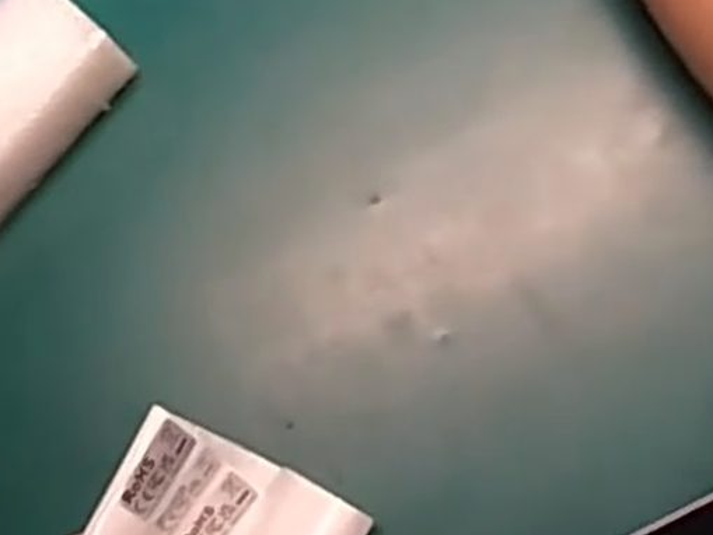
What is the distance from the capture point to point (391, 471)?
0.384m

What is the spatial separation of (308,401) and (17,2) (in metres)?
0.177

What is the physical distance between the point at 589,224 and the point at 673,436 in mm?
80

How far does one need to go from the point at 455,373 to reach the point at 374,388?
0.096ft

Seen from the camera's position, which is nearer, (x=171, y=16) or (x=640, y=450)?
(x=640, y=450)

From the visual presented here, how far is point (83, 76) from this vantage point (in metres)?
0.394

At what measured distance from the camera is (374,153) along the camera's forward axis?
0.410 meters

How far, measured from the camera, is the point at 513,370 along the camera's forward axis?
1.282ft

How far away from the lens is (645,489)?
0.384m

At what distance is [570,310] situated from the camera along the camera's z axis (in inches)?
15.51

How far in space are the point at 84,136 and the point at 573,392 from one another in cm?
20.6

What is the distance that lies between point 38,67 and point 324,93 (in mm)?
105

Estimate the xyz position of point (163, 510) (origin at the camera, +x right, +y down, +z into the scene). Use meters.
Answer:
(-0.063, 0.080, 0.351)

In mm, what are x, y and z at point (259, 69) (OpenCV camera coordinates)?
(-37, -75, 420)

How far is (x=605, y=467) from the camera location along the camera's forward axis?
386 millimetres

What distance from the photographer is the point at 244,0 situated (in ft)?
1.393

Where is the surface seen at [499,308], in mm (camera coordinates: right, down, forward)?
(51, 15, 394)

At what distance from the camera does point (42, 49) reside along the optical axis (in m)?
0.387

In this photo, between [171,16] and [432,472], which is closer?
[432,472]

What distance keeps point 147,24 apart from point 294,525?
0.199 meters
